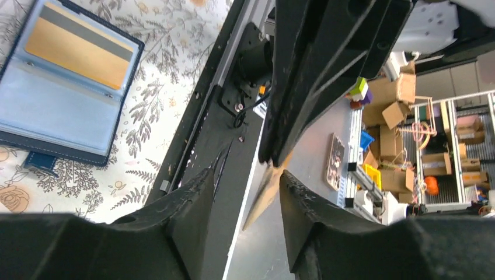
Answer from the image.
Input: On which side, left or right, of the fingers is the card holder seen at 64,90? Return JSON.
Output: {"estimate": "left"}
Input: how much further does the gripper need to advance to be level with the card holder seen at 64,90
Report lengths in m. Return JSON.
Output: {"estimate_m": 0.114}
